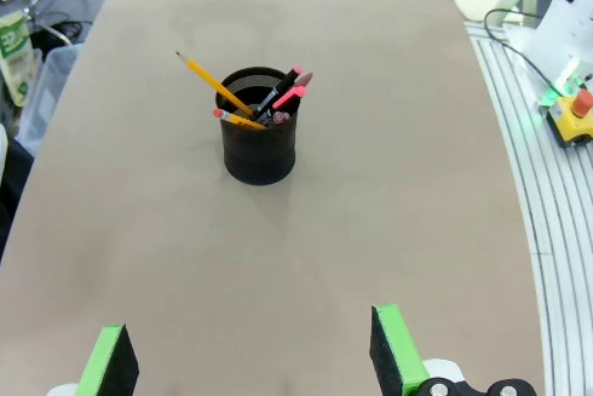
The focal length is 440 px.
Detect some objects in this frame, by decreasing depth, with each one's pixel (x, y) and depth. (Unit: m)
clear plastic bin: [42, 101], 1.666 m
black mesh pencil cup: [252, 156], 0.442 m
black marker: [260, 113], 0.412 m
pink highlighter: [299, 92], 0.398 m

